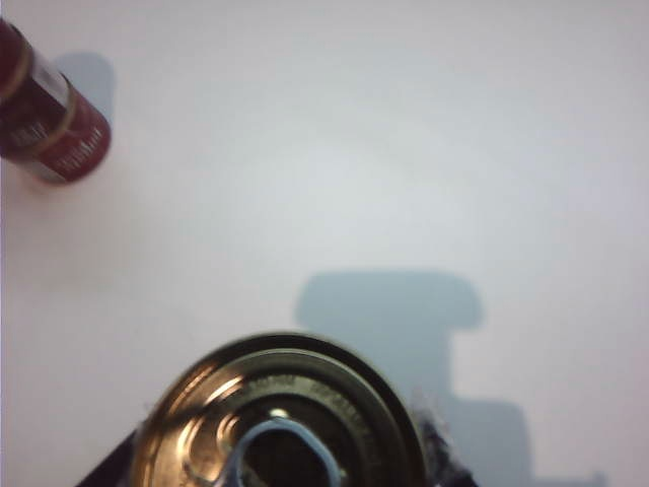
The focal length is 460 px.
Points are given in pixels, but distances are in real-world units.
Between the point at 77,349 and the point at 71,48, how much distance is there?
206 millimetres

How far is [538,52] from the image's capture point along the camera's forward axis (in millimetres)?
270

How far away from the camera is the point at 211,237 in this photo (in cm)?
25.4

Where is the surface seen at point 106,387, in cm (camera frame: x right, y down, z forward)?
(-11.2, 7.3, 23.2)

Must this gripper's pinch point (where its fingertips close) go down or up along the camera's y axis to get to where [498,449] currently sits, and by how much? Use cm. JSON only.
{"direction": "down", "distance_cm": 5.4}

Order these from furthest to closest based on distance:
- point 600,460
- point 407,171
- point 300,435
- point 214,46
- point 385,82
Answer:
point 214,46, point 385,82, point 407,171, point 600,460, point 300,435

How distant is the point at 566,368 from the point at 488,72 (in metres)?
0.167

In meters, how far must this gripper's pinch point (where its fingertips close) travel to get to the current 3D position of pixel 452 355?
0.141

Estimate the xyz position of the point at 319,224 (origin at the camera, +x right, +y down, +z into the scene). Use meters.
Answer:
(-0.006, -0.009, 0.249)

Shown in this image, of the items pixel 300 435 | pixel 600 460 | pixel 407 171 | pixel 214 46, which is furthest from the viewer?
pixel 214 46

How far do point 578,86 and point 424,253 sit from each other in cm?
13.1

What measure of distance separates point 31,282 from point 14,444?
0.275 feet

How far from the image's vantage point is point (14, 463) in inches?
8.84

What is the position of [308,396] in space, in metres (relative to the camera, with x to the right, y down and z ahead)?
(-0.004, 0.030, 0.091)

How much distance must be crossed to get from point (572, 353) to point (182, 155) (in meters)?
0.232

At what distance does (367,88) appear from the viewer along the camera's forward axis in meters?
0.275

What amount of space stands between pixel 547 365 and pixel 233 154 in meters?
0.198

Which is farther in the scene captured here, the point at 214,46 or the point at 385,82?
the point at 214,46

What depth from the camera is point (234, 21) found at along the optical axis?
0.999 ft

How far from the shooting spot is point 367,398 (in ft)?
0.301

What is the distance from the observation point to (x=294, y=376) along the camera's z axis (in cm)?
9.2

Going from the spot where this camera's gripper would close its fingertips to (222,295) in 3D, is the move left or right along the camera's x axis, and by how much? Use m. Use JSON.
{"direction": "left", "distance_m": 0.048}

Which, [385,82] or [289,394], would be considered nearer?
[289,394]

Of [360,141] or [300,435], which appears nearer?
[300,435]

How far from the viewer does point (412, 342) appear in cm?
22.3

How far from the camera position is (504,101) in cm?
26.1

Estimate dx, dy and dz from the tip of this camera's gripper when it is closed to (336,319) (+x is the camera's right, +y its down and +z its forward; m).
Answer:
(0.012, 0.001, 0.135)
